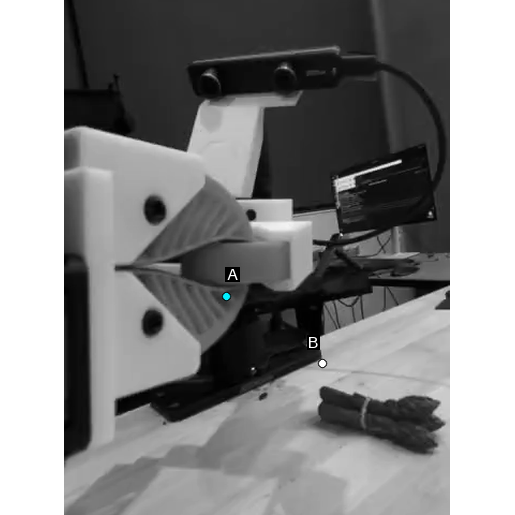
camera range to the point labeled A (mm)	174
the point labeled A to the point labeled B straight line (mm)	331
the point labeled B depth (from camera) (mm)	472
